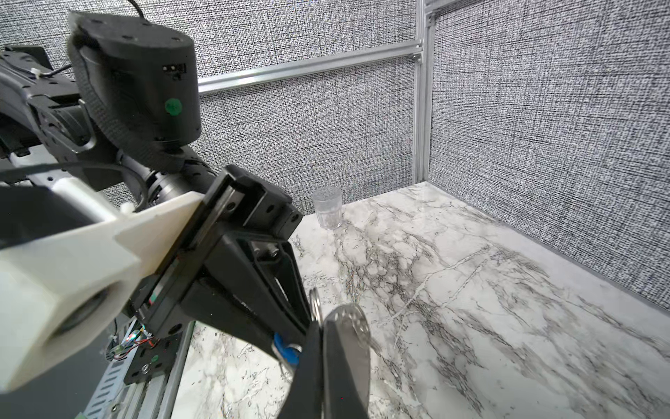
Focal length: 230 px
Is it point (61, 191) or point (387, 393) that's closer to the camera? Answer: Between point (61, 191) and point (387, 393), the one that comes first in depth is point (61, 191).
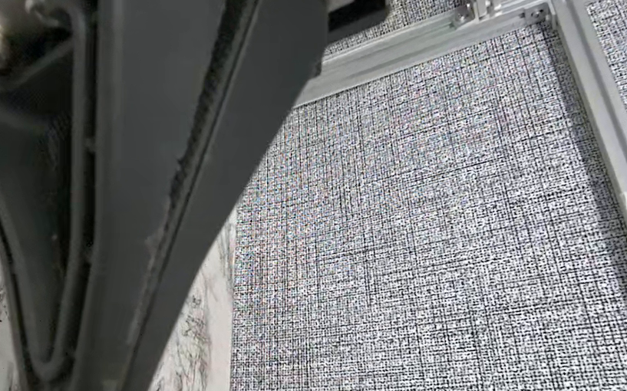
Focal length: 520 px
Is it point (238, 80) or point (520, 198) that's closer to the camera? Answer: Between point (238, 80) and point (520, 198), the one that comes first in depth is point (238, 80).
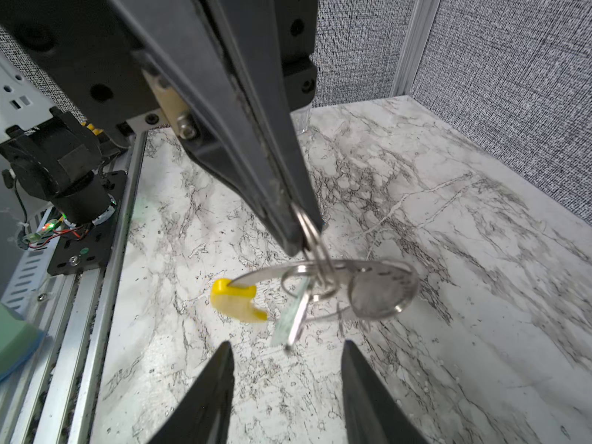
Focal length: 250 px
Is it point (541, 253) or point (406, 45) that's closer to the camera? Answer: Between point (541, 253) and point (406, 45), the one that comes first in depth is point (541, 253).
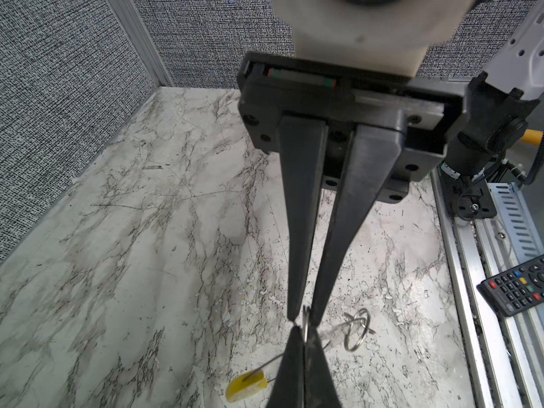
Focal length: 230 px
Is it point (443, 216) or point (315, 111) that's closer to the camera? Answer: Between point (443, 216) and point (315, 111), the one that comes first in depth is point (315, 111).
